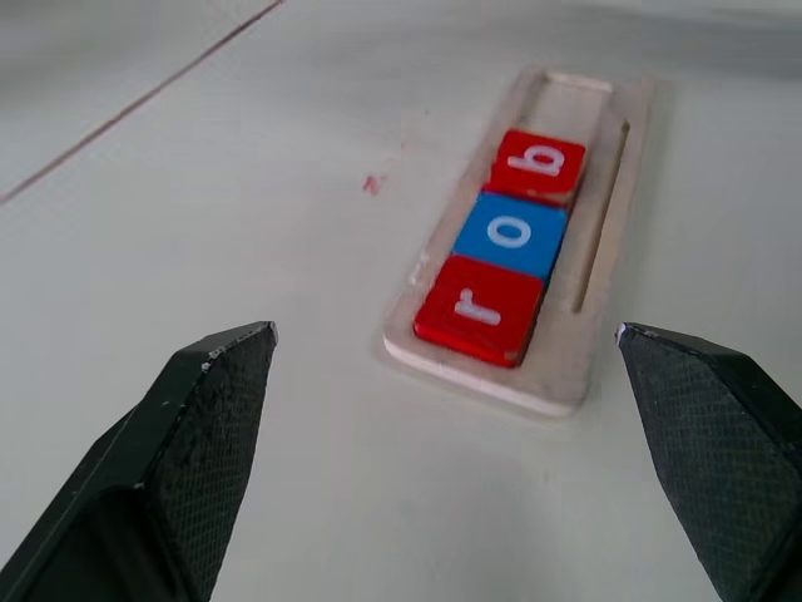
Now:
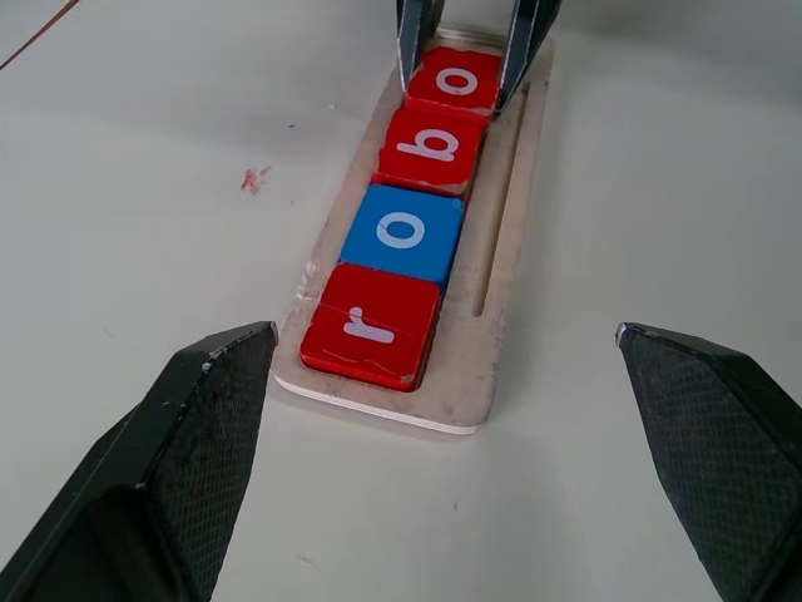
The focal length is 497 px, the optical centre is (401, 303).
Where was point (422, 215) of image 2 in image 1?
[529, 220]
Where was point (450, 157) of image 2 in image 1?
[556, 171]
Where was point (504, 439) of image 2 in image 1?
[599, 423]
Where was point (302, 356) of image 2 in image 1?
[415, 329]
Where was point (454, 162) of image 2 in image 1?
[559, 176]
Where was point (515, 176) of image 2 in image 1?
[616, 195]
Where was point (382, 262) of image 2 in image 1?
[491, 257]
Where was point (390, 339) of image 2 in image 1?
[496, 321]
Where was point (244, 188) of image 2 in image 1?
[365, 189]
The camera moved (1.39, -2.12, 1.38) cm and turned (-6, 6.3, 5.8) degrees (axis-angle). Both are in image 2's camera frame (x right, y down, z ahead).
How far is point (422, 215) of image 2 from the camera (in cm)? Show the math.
Same point in image 1: (529, 220)
Lens distortion: small
With the camera's turn undone = (529, 220) rotated by (6, -6.3, -5.8) degrees = (463, 158)
Disparity in y = 158 - 215 = -57 px
Pixels from centre = 158 - 303 = -145 px
Depth = (focal length * move down - pixels from centre * move ahead) / disparity = (497 * (-2.12) - (-145) * 1.38) / (-57) = (-1053.64 - (-200.1)) / (-57) = -853.54 / (-57) = 15.0 cm
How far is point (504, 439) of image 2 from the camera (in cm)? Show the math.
Same point in image 1: (599, 423)
Lens distortion: small
With the camera's turn undone = (599, 423) rotated by (6, -6.3, -5.8) degrees = (543, 349)
Disparity in y = 349 - 439 = -90 px
Pixels from centre = 349 - 303 = 46 px
Depth = (focal length * move down - pixels from centre * move ahead) / disparity = (497 * (-2.12) - 46 * 1.38) / (-90) = (-1053.64 - 63.48) / (-90) = -1117.12 / (-90) = 12.4 cm
